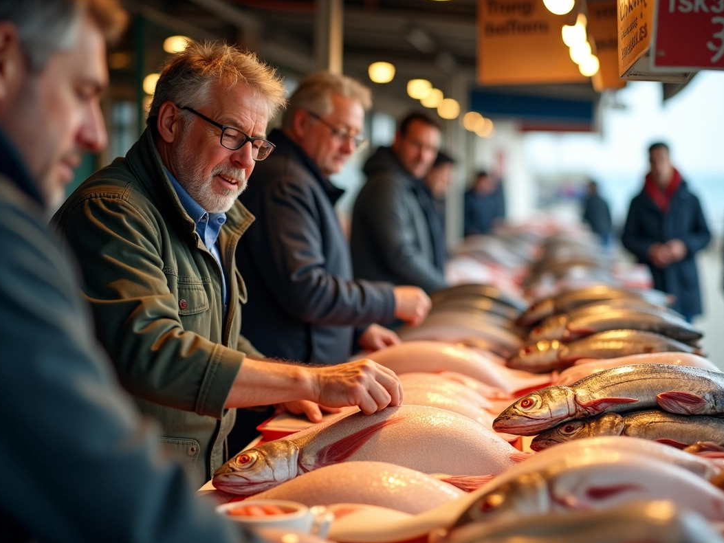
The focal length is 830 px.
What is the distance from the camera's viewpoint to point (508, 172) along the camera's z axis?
2977cm

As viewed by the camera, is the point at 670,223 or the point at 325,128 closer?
the point at 325,128

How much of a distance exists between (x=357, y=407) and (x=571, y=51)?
3257 millimetres

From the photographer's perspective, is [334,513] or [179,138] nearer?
[334,513]

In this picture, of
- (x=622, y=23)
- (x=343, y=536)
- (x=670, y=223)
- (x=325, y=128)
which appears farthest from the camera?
(x=670, y=223)

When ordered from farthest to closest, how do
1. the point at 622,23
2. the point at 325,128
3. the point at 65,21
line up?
1. the point at 325,128
2. the point at 622,23
3. the point at 65,21

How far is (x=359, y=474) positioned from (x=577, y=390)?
87cm

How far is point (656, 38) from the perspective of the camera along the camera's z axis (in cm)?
256

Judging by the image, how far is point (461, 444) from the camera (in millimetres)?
2189

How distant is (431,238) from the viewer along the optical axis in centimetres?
613

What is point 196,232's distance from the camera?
2.56 metres

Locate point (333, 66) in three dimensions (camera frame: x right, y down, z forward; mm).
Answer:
(-237, -1721, 6926)

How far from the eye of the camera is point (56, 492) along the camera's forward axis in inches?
46.7

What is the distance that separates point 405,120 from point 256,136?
141 inches

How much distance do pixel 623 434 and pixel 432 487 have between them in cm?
72

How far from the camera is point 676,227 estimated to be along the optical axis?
786 centimetres

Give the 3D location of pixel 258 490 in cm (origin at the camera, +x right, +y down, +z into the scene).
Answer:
(-27, 57, 213)

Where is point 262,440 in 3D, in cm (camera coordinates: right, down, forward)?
(-32, 55, 267)

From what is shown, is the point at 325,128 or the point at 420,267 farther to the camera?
the point at 420,267

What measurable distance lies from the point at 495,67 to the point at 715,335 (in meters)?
6.94

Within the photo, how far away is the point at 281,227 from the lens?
11.3 ft

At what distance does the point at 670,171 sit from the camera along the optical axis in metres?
7.91

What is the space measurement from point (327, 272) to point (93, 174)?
4.28 ft
